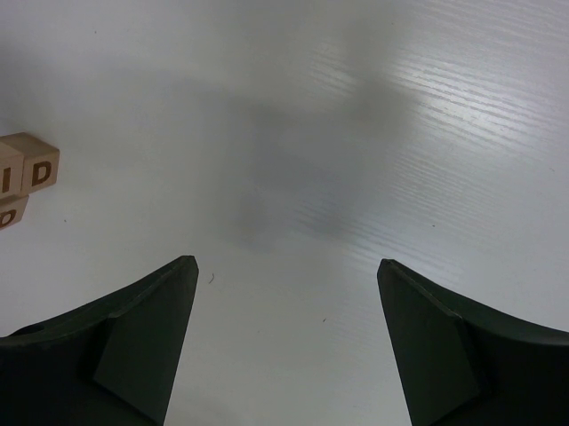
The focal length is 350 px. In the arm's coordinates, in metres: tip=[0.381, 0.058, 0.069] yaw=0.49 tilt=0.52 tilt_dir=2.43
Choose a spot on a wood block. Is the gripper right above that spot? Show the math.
Wood block: pixel (40, 155)
Where the gripper would land: (312, 203)
Error right in the picture ~ -0.187 m
Error up in the picture ~ 0.028 m
Picture right, in the arm's axes = (cos(yaw), sin(yaw)) = (cos(0.49), sin(0.49)) = (0.882, 0.471)
Picture up, in the arm's axes = (-sin(yaw), cos(yaw)) = (-0.471, 0.882)
Move = error right * picture right + error up * picture up = -0.187 * (0.882, 0.471) + 0.028 * (-0.471, 0.882) = (-0.178, -0.063) m
Target = tip + move = (0.381, 0.058) + (-0.178, -0.063) = (0.203, -0.005) m
Distance to move = sqrt((-0.178)**2 + (-0.063)**2) = 0.189 m
Lined up (within 0.02 m)? 0.189 >= 0.02, so no
